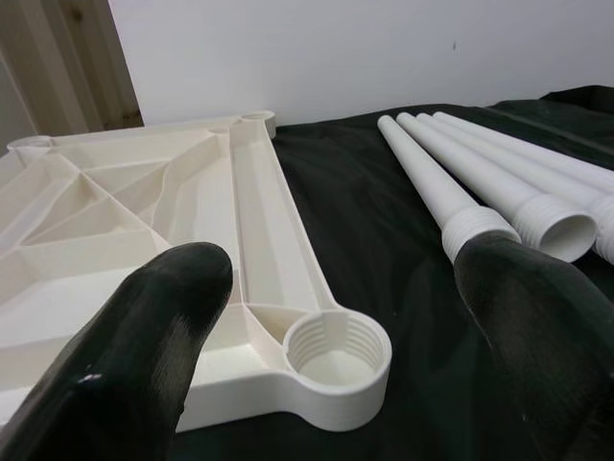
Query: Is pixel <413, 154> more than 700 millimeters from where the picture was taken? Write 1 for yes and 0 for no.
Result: 0
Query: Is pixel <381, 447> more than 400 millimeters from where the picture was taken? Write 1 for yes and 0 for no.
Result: 0
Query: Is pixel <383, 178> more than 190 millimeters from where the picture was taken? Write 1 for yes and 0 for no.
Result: 1
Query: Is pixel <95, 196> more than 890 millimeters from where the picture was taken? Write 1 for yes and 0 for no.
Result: 0
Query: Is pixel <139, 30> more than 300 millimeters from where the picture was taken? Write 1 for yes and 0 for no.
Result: 1
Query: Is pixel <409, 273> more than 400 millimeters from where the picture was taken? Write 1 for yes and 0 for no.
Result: 0
